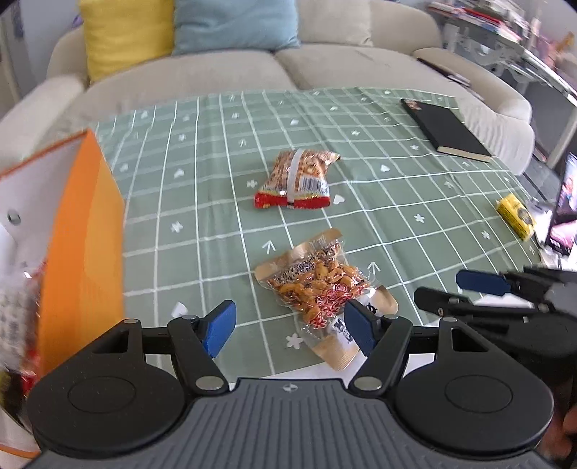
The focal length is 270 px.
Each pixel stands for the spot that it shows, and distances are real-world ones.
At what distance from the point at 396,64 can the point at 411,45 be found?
530 millimetres

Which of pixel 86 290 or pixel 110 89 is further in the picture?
pixel 110 89

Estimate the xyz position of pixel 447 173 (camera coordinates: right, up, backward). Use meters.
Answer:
(0.255, 0.109, -0.372)

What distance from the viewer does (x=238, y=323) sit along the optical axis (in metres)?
0.22

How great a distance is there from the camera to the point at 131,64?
69.9 centimetres

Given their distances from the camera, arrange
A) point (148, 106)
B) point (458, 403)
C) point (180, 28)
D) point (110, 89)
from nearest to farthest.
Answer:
1. point (458, 403)
2. point (148, 106)
3. point (110, 89)
4. point (180, 28)

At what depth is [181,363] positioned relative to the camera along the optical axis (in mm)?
67

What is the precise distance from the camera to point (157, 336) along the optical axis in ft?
0.28

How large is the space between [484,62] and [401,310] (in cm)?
161.5

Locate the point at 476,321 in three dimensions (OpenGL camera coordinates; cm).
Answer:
(10.3, -4.4, -11.8)

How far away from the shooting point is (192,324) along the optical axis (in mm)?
95

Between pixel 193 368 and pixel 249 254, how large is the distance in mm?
203

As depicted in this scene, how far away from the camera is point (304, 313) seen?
0.721 feet

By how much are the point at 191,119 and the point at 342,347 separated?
45.3 centimetres

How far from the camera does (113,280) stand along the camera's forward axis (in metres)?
0.21

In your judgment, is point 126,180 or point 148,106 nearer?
point 126,180

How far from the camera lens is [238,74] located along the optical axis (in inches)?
22.62

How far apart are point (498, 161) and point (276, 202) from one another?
499 mm

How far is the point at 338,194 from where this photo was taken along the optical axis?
324 mm

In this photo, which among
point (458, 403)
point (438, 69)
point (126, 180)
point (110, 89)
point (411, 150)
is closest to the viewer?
point (458, 403)

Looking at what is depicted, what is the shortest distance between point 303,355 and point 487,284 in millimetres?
165

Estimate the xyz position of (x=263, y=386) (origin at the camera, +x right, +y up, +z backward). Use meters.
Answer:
(-0.007, -0.036, -0.060)

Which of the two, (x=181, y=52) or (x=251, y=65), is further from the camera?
(x=181, y=52)
